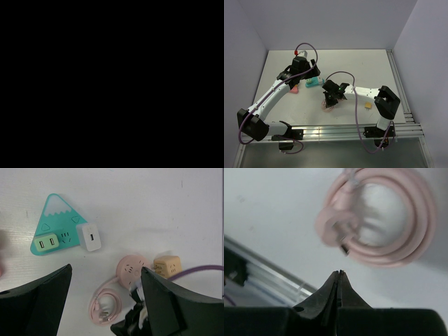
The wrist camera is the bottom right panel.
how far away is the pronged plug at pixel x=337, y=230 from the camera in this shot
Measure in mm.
165mm
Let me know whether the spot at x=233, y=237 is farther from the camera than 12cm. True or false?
true
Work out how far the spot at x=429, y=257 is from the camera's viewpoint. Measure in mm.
161mm
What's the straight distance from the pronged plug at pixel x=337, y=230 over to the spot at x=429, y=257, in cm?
8.7cm
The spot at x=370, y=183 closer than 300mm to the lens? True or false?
true
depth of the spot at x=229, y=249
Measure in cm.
30.4cm
